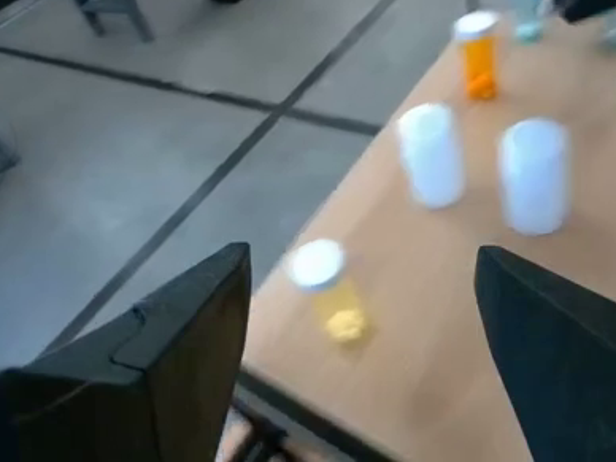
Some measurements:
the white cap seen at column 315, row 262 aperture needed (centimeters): 2.7
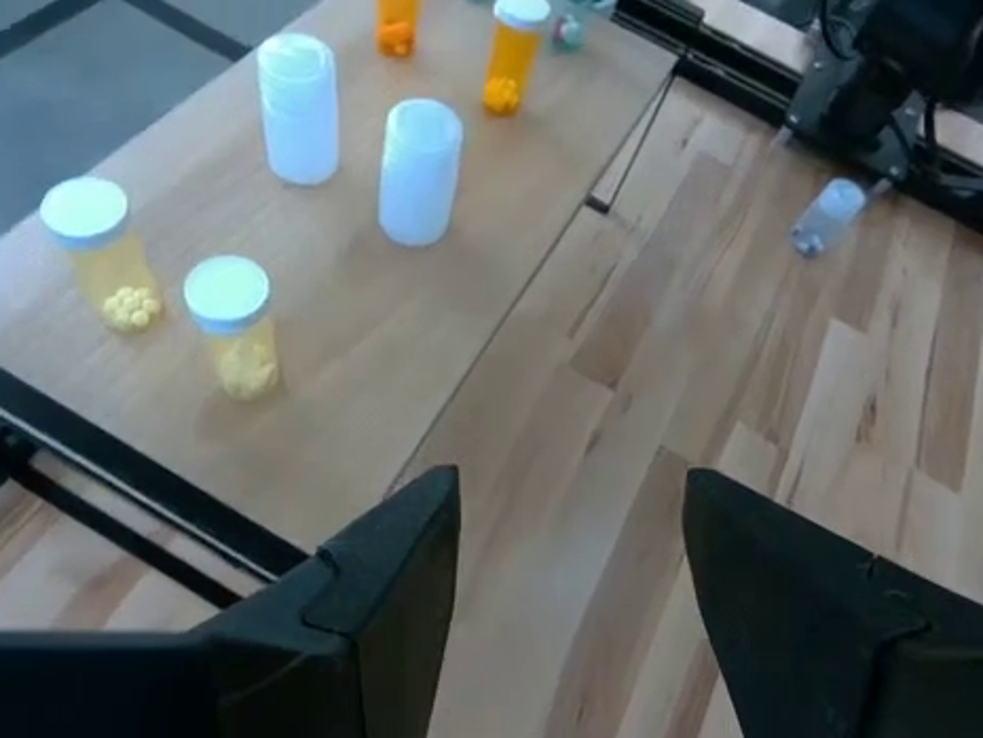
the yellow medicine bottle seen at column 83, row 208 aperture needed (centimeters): 2.4
